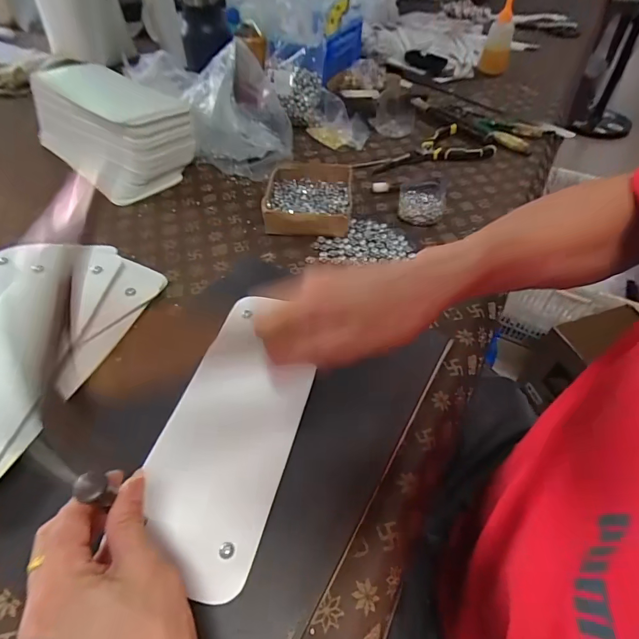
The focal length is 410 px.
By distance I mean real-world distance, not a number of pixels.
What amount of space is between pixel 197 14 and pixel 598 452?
884 mm

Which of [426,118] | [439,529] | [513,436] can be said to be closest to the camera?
[439,529]

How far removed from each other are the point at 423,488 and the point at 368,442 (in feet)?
0.203

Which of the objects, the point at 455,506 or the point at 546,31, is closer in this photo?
the point at 455,506

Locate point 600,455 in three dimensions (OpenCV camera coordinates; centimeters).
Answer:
(16.6, 8.0, 23.9)

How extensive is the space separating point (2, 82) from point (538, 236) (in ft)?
3.669

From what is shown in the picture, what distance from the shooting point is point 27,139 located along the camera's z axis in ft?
2.477

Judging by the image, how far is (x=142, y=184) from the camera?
640 millimetres

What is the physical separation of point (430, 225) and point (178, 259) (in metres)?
0.364

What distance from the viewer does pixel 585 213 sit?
30.3 cm

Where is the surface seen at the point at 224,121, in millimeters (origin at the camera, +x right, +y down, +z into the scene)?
(-155, -324, 663)

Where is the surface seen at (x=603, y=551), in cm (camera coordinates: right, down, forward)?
(13.8, 11.2, 19.7)

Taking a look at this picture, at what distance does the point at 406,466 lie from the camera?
0.368m

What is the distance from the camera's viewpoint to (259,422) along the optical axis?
379 millimetres

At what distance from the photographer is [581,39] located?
1.226 meters

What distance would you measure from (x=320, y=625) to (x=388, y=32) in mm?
1331

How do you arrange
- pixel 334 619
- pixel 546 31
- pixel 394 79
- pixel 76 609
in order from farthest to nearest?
pixel 546 31 > pixel 394 79 > pixel 334 619 > pixel 76 609

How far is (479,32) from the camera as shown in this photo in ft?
4.392

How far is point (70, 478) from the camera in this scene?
36.6cm

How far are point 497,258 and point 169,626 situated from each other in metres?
0.307

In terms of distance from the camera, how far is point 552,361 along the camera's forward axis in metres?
1.037

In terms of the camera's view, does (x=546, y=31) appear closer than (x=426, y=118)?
No

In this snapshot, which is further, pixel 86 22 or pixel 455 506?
pixel 86 22
